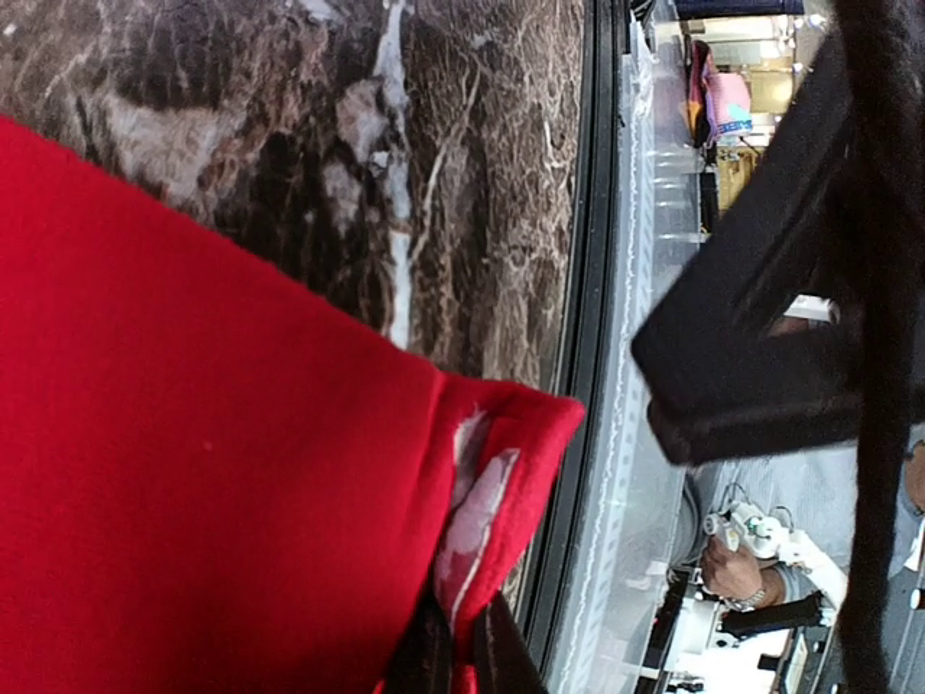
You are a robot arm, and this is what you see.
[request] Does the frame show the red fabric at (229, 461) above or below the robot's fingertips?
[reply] The red fabric at (229, 461) appears above the robot's fingertips in the frame.
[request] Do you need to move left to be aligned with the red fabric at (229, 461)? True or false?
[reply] true
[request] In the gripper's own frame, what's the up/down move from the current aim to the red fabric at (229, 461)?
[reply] Jog 0.054 m up.
